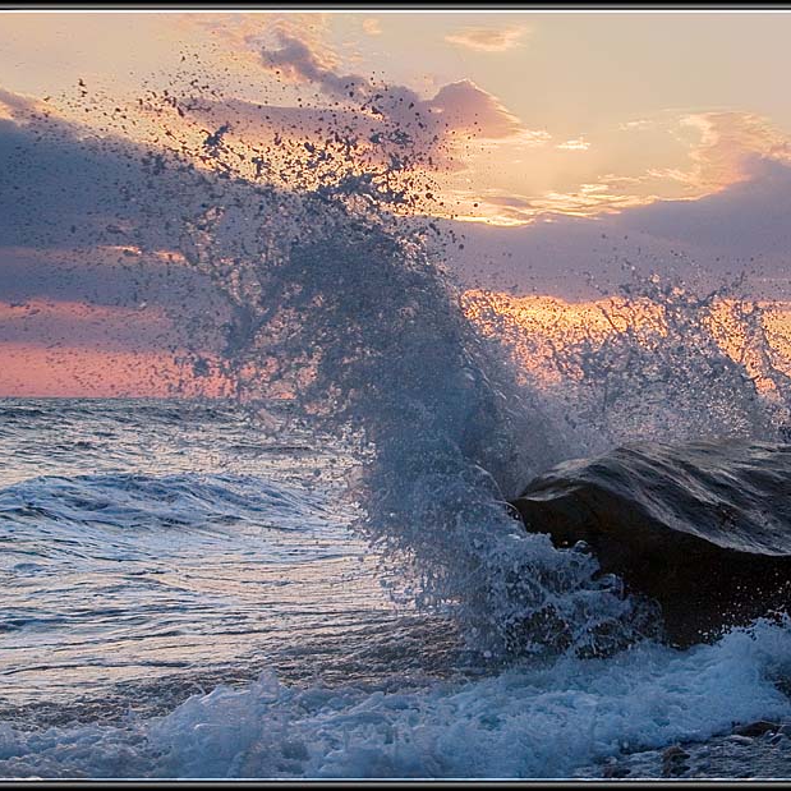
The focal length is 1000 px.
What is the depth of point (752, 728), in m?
3.916
